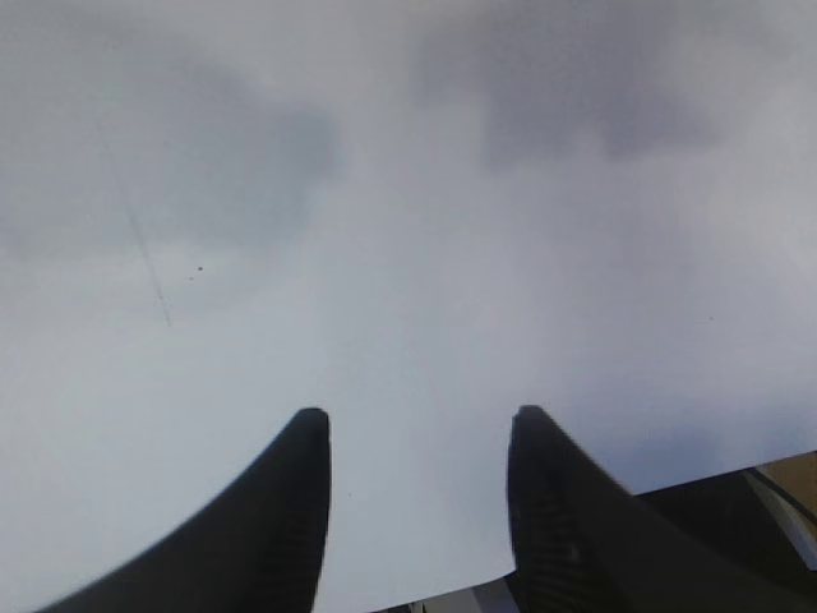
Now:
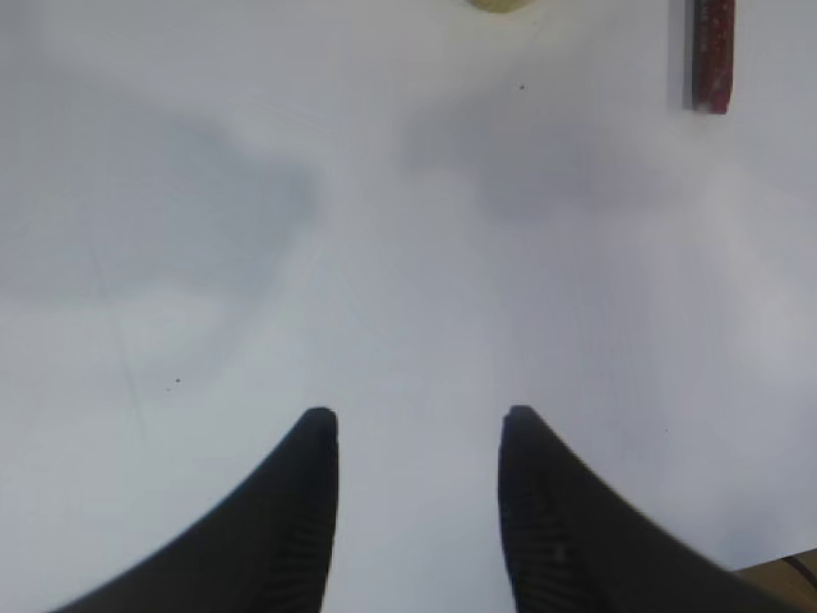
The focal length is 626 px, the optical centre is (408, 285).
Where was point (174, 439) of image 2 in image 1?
[200, 329]
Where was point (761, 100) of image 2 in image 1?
out of view
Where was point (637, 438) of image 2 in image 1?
[675, 326]
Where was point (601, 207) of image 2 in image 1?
[646, 76]
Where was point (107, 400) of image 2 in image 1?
[130, 290]
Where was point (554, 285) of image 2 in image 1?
[591, 165]
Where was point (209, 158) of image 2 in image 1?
[217, 29]
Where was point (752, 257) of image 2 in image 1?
[809, 131]
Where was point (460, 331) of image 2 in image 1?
[489, 216]
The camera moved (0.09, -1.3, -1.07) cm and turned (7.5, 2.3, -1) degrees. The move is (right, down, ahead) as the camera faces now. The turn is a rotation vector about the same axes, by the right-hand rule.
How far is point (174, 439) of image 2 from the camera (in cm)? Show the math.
Same point in image 1: (200, 329)
Lens distortion: small
With the camera's turn undone = (200, 329) rotated by (-7.5, -2.3, 1) degrees = (166, 410)
Parallax in y = 410 - 439 = -29 px
Pixels from centre = 410 - 285 = 125 px
Depth = (focal length * move down - pixels from centre * move ahead) / parallax = (626 * (-1.3) - 125 * (-1.07)) / (-29) = (-813.8 - (-133.75)) / (-29) = -680.05 / (-29) = 23.4 cm
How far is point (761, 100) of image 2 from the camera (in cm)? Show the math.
Same point in image 1: out of view, so can't triangulate
Depth by eye ≈ 26.8 cm
